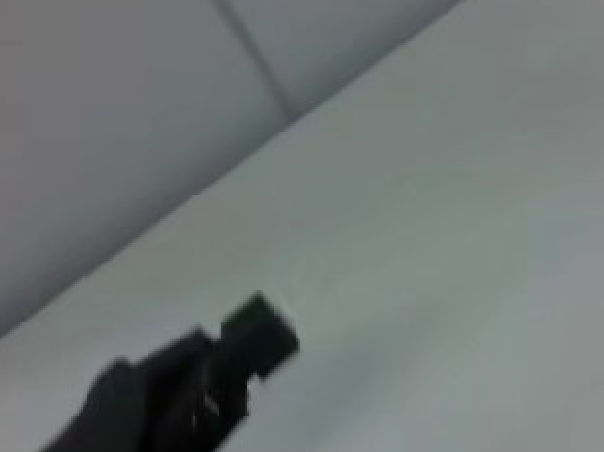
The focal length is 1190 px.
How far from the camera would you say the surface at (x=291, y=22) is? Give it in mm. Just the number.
764
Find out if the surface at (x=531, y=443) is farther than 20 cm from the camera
Yes.
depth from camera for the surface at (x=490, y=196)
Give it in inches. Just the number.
24.0
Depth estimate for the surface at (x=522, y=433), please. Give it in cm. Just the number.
48.5
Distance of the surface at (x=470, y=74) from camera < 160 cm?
Yes.
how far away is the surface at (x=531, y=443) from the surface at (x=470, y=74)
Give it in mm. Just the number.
287
